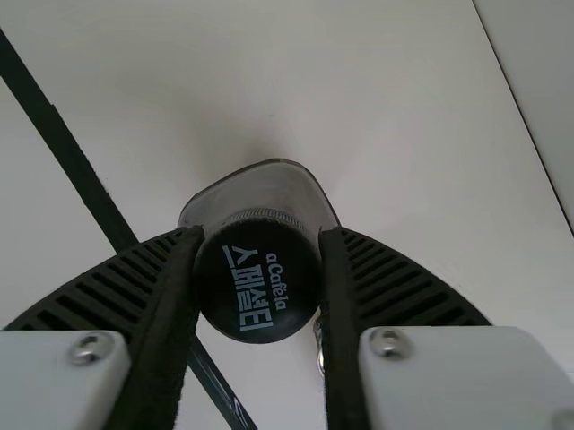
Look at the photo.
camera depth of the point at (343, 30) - 249 millimetres.
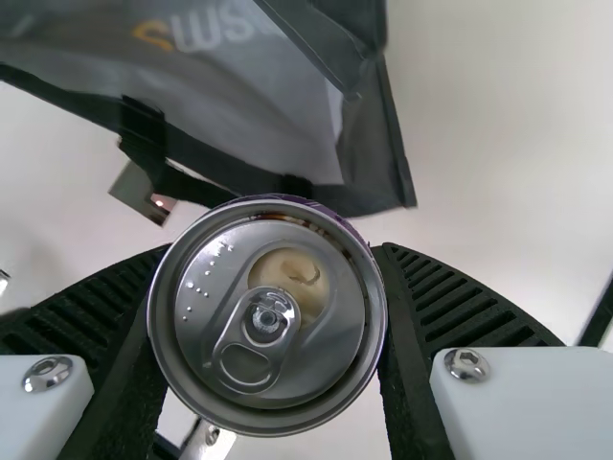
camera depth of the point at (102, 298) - 90 millimetres.
